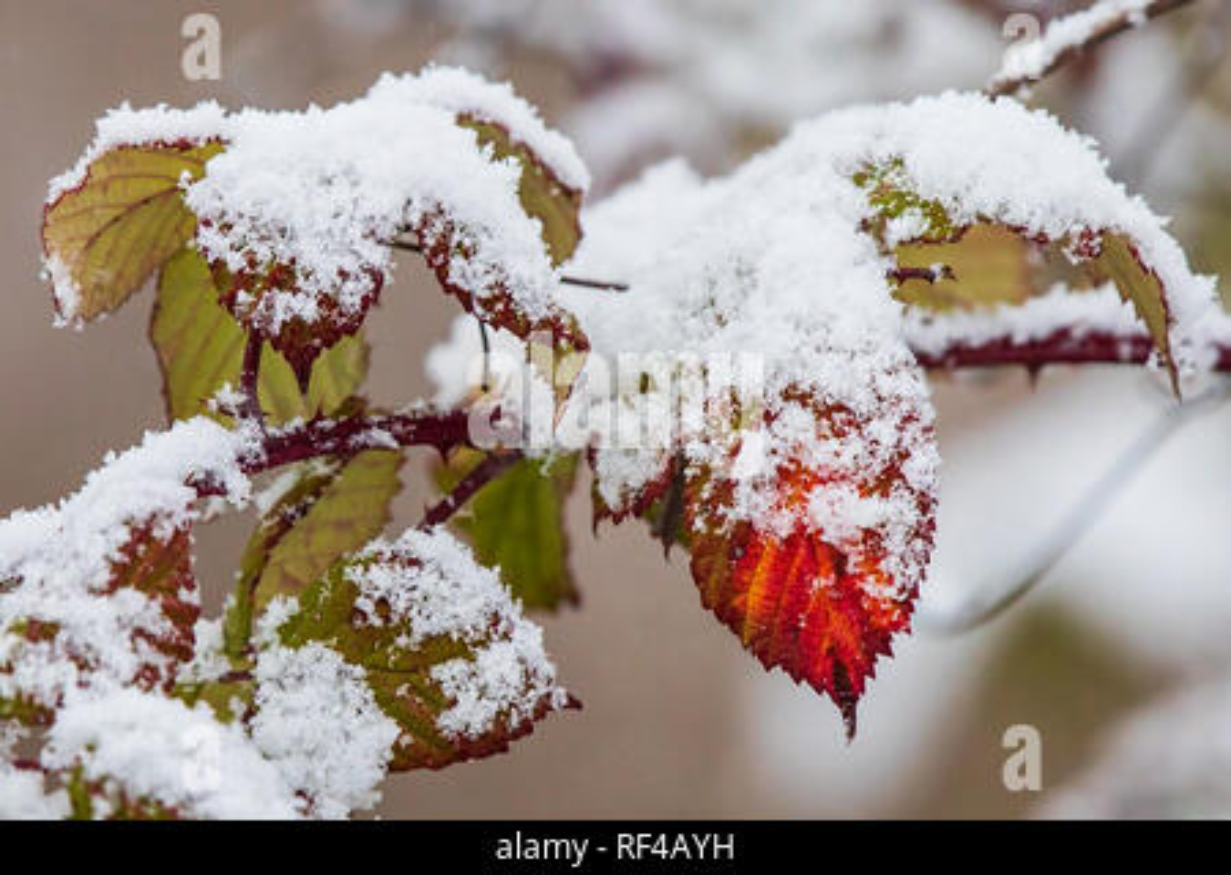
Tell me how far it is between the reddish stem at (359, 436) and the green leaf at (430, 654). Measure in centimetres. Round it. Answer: 4 centimetres or so.
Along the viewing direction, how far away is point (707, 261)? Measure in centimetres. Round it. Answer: I'd say 28 centimetres.
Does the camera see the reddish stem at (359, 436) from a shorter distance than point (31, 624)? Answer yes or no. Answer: no
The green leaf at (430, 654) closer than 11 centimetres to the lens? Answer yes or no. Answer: no
